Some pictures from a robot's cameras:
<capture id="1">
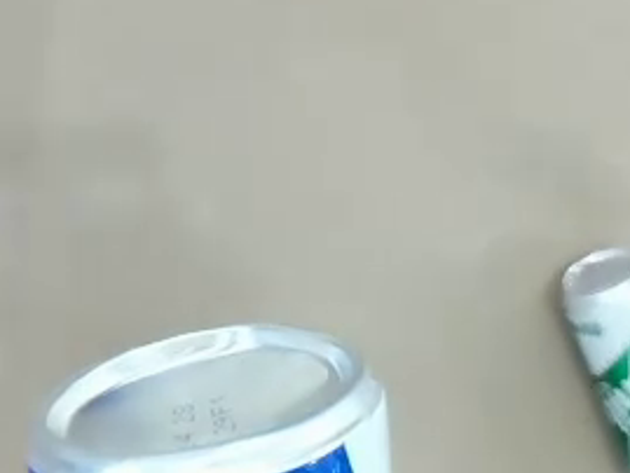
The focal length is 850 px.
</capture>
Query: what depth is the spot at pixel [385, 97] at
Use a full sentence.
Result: The camera depth at the spot at pixel [385, 97] is 0.393 m.
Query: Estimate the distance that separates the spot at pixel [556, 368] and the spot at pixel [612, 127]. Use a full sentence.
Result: The estimated distance from the spot at pixel [612, 127] to the spot at pixel [556, 368] is 0.136 m.
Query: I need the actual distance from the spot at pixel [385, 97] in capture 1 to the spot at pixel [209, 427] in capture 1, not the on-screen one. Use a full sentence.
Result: A string stretched from the spot at pixel [385, 97] in capture 1 to the spot at pixel [209, 427] in capture 1 would measure 0.307 m.
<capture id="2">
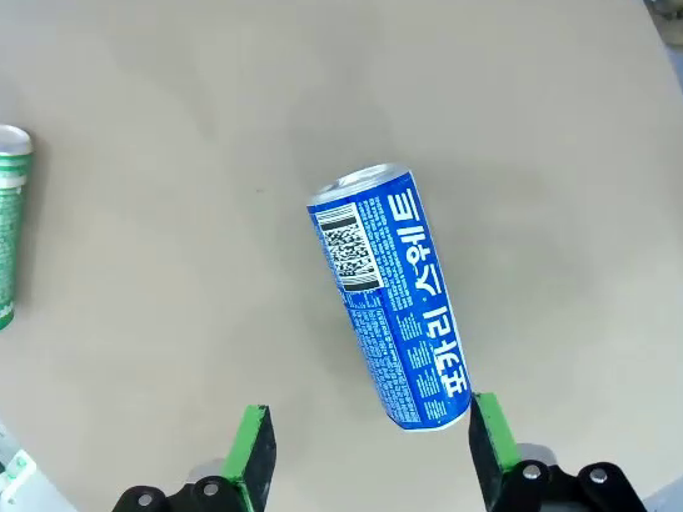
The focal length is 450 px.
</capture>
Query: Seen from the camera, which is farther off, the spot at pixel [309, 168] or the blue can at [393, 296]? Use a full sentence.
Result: Checking the spot at pixel [309, 168] against the blue can at [393, 296], the farther from the camera turns out to be the spot at pixel [309, 168].
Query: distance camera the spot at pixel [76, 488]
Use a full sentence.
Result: Looking through the camera, the spot at pixel [76, 488] is about 0.317 m away.
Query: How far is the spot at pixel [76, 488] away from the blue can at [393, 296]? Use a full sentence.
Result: The real-world distance between the spot at pixel [76, 488] and the blue can at [393, 296] is approximately 0.345 m.
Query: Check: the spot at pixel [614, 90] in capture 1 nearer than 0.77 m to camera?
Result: yes
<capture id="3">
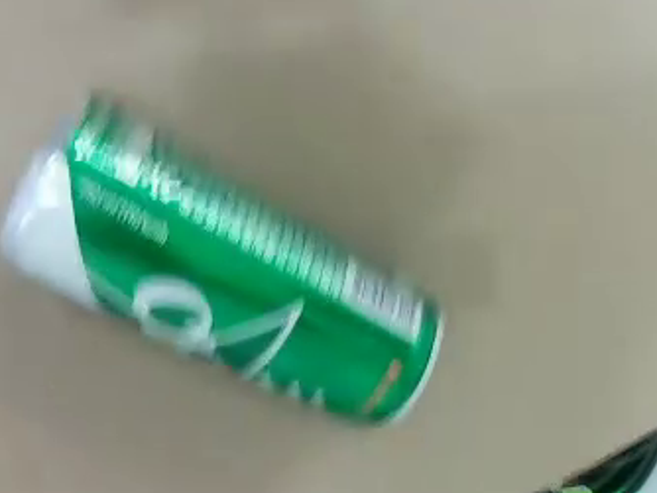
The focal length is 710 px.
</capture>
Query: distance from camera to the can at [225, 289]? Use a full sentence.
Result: The can at [225, 289] has a depth from the camera of 0.181 m.
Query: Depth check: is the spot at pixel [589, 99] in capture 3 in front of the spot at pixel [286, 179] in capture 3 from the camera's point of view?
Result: no
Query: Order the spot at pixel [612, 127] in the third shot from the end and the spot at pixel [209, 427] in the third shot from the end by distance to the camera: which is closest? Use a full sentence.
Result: From the camera's viewpoint, the closer of the spot at pixel [612, 127] in the third shot from the end and the spot at pixel [209, 427] in the third shot from the end is the spot at pixel [209, 427] in the third shot from the end.
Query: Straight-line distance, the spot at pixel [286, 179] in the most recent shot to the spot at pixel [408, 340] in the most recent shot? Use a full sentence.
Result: distance from the spot at pixel [286, 179] in the most recent shot to the spot at pixel [408, 340] in the most recent shot is roughly 0.069 m
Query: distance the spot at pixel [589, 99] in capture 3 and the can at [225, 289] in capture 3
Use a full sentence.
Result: The vector from the spot at pixel [589, 99] in capture 3 to the can at [225, 289] in capture 3 has a length of 0.173 m.
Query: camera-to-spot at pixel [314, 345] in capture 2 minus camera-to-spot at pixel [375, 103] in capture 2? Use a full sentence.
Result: The difference in camera distance, the spot at pixel [314, 345] in capture 2 minus the spot at pixel [375, 103] in capture 2, is 0.039 m.
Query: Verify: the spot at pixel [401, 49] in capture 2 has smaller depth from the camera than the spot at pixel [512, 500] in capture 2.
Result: no
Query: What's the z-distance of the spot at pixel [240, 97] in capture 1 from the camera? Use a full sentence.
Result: Looking through the camera, the spot at pixel [240, 97] in capture 1 is about 0.363 m away.
